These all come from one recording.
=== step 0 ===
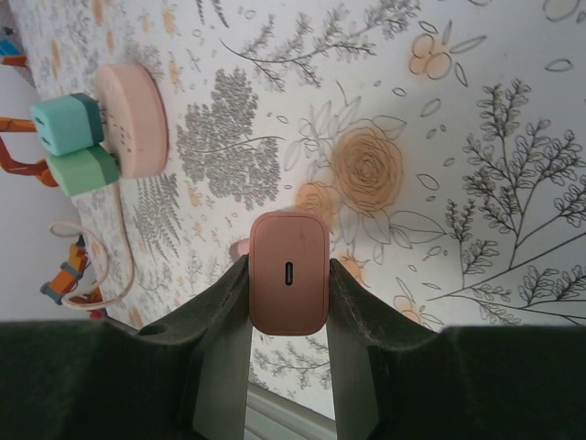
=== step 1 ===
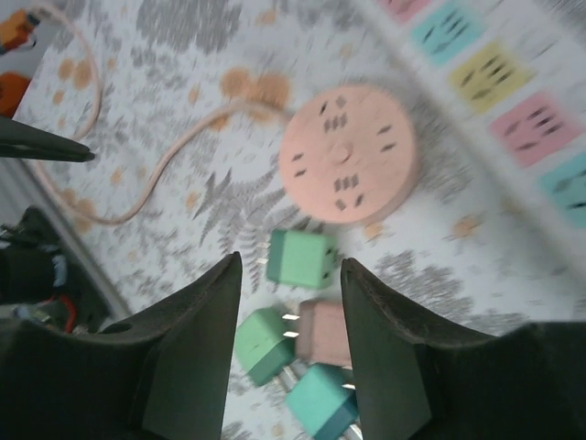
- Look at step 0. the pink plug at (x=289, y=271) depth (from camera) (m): 0.12
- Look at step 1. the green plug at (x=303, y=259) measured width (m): 0.05
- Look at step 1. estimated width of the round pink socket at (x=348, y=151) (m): 0.10
